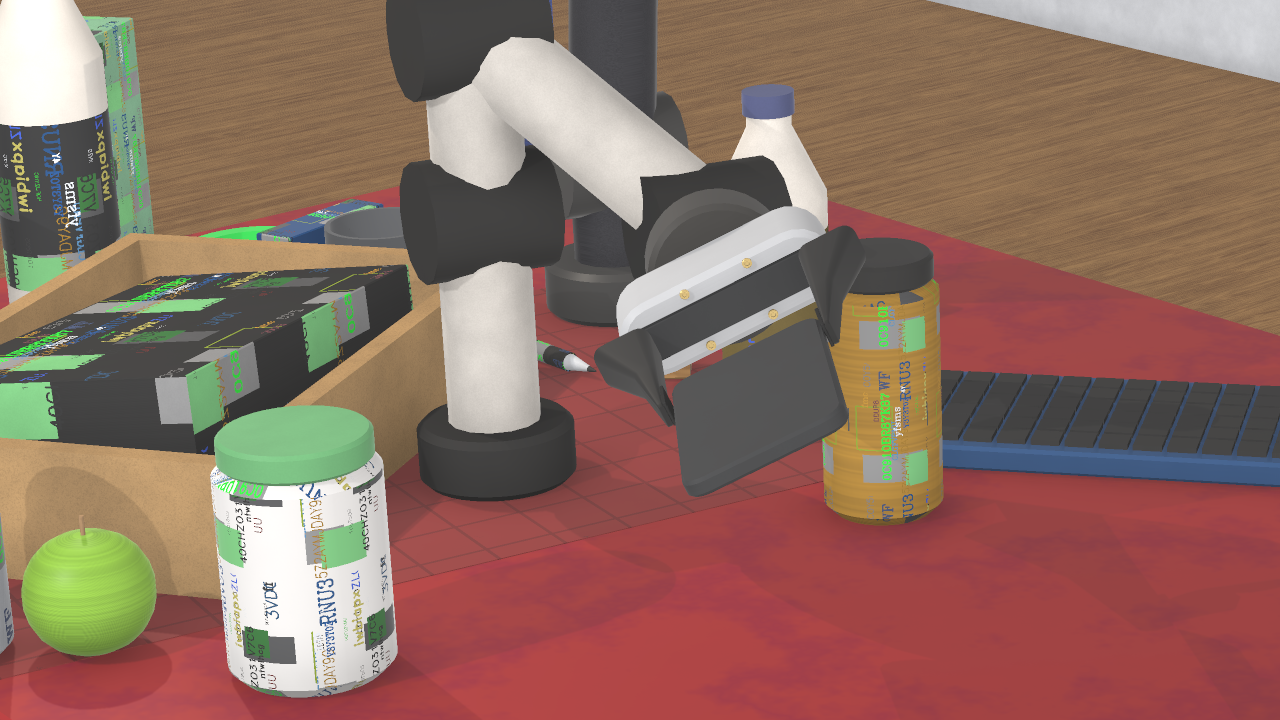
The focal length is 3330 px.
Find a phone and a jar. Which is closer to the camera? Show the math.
Phone: pixel (757, 407), depth: about 143.3 cm
Jar: pixel (888, 390), depth: about 175.8 cm
Depths: 143.3 < 175.8
Closer: phone
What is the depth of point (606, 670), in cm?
162.4
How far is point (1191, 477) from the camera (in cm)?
182.4
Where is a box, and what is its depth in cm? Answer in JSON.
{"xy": [191, 354], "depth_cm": 180.1}
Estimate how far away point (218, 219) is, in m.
4.80
